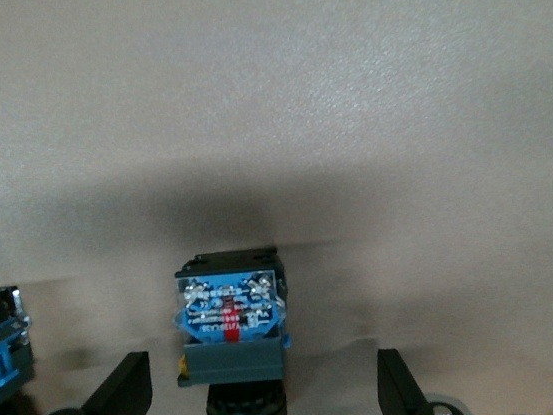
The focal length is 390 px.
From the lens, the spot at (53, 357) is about 15.9 cm away.
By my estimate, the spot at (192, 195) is 14.8 cm from the camera.
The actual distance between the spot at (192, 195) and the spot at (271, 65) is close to 5.6 cm.
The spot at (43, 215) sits 15.0 cm from the camera.
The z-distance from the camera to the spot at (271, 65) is 13.9 cm.
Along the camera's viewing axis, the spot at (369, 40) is 13.7 cm out.
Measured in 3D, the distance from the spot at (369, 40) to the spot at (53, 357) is 17.5 cm.
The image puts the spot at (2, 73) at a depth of 14.3 cm.
